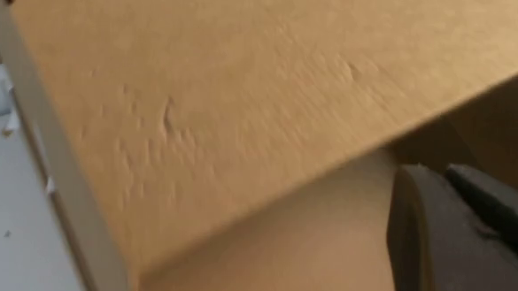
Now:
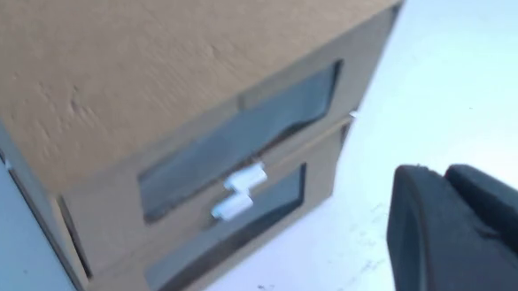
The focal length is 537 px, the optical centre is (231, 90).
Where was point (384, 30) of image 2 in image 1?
out of view
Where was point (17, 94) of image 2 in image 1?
[93, 98]
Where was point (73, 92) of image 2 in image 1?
[167, 104]
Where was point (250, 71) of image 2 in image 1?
[405, 104]
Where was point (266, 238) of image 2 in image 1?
out of view
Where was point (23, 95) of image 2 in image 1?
[101, 101]
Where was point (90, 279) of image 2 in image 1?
out of view
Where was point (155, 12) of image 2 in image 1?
[272, 13]
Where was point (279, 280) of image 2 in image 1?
out of view
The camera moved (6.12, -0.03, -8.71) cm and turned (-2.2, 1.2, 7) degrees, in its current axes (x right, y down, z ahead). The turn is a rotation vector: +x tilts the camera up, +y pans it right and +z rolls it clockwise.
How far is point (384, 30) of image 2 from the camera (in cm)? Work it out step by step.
Same point in image 1: out of view, so can't triangulate
Depth: about 38.9 cm
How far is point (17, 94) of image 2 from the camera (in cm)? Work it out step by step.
Same point in image 1: (93, 98)
Lens distortion: small
With the camera's turn undone = (93, 98) rotated by (2.2, -1.2, -7) degrees = (82, 95)
Disparity in x = 82 - 17 = 65 px
Pixels from centre = 82 - 231 = -149 px
Depth = (focal length * move right - pixels from centre * move ahead) / disparity = (537 * 6.12 - (-149) * (-8.71)) / 65 = (3286.44 - 1297.79) / 65 = 1988.65 / 65 = 30.6 cm
